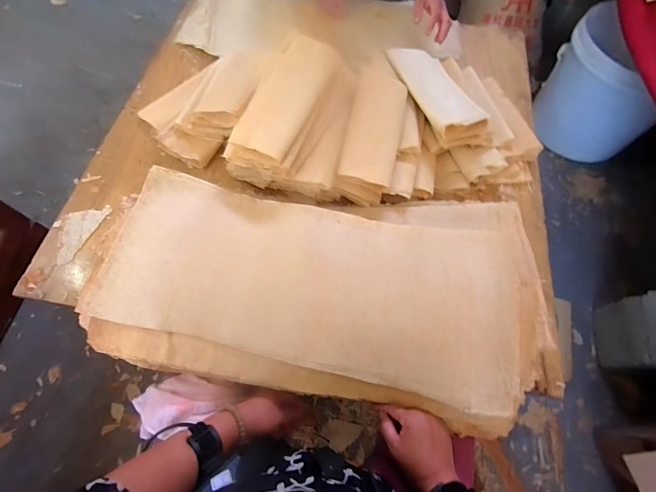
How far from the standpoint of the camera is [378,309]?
1.814 ft

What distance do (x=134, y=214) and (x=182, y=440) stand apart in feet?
1.22

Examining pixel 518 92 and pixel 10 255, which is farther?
pixel 10 255

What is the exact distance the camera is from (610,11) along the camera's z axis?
115.2 centimetres

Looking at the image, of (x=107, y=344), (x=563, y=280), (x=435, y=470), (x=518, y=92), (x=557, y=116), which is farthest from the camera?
(x=557, y=116)

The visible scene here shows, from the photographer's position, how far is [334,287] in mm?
564

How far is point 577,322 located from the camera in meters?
1.17

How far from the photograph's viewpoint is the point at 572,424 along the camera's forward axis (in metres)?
1.00

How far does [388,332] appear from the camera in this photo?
54.4cm

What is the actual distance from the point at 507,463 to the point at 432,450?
0.66 m

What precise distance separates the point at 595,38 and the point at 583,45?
36 mm

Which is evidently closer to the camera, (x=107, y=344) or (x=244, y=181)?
(x=107, y=344)

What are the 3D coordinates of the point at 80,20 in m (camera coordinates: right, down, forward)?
(-1.266, -1.151, 1.751)

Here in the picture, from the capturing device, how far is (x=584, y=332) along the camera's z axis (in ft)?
3.75

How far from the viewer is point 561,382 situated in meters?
0.58

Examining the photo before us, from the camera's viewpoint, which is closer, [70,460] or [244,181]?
[244,181]

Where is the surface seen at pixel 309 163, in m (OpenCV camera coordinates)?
(-0.034, -0.154, 0.641)

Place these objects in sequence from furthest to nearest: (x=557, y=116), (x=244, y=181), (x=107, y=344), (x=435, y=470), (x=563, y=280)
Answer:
1. (x=557, y=116)
2. (x=563, y=280)
3. (x=244, y=181)
4. (x=107, y=344)
5. (x=435, y=470)

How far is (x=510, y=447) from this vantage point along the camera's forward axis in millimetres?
980

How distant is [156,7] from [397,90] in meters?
1.73

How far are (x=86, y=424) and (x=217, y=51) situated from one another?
1084 mm

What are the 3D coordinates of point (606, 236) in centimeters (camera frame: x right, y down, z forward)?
(102.0, -3.6, 125.4)

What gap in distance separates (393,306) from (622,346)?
89.6cm
